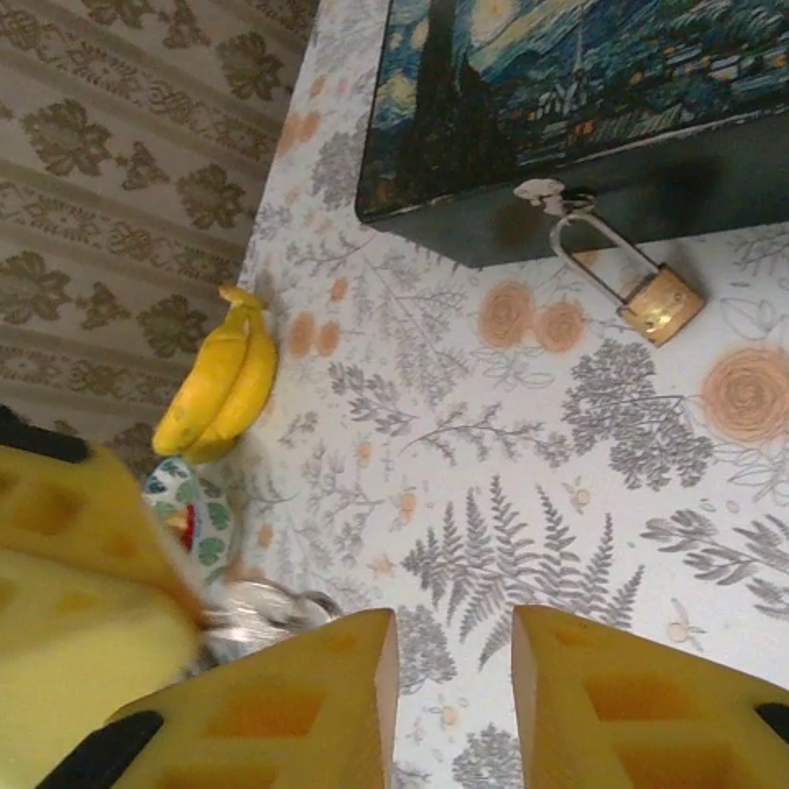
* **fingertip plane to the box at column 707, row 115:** 15.5 cm
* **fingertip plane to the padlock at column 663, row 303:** 20.0 cm
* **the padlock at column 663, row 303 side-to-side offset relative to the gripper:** right 9.5 cm
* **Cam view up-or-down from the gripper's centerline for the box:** up
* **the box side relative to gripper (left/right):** right
